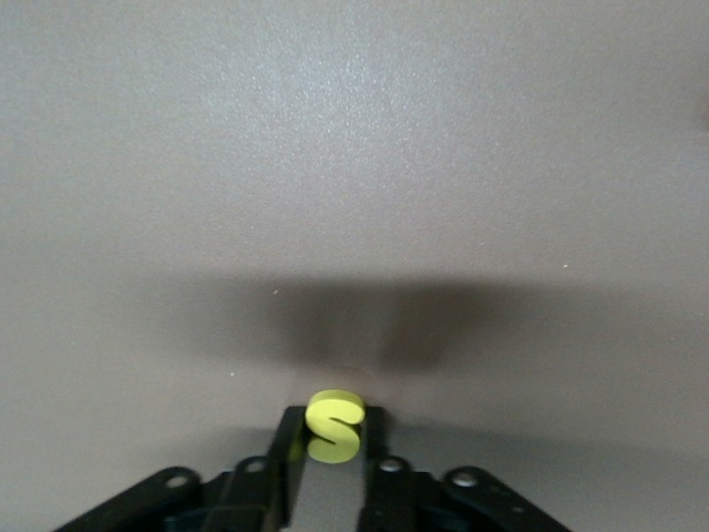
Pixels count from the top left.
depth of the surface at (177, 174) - 0.14 meters
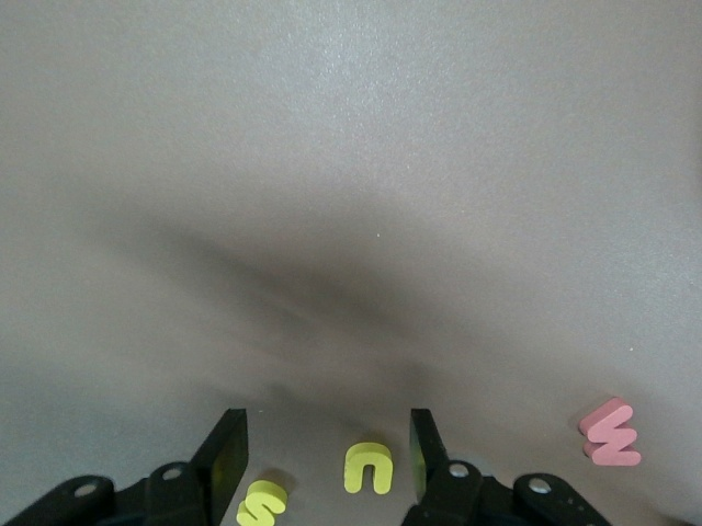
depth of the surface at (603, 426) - 0.20 meters
